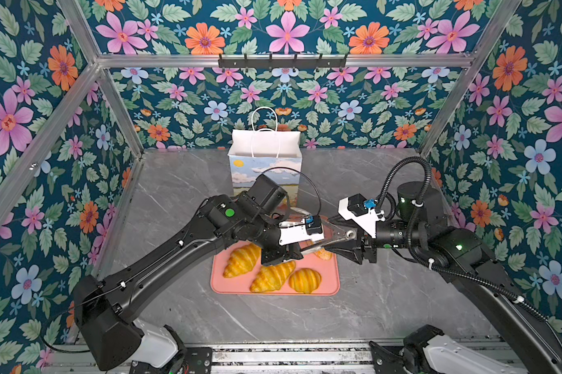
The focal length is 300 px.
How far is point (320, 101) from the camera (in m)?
1.092
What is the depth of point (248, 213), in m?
0.555
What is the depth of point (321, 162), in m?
1.202
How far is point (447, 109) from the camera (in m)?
1.081
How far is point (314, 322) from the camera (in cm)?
82.4
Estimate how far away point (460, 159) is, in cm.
105.0
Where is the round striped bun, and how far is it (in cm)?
(305, 280), 84.5 cm
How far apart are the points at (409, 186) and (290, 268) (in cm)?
46.9
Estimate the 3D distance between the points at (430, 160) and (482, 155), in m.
0.294
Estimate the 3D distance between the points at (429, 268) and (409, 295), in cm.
45.8
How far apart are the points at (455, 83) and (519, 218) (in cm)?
48.1
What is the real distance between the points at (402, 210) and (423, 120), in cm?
76.3
